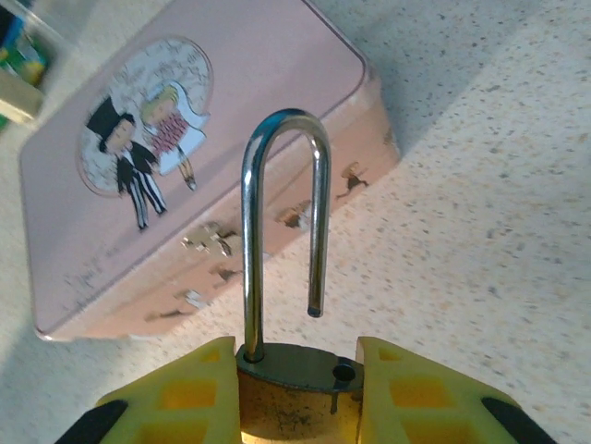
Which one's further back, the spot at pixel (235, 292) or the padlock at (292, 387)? the spot at pixel (235, 292)
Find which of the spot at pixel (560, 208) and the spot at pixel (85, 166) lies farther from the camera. the spot at pixel (85, 166)
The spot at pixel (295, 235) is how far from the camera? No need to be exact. about 249mm
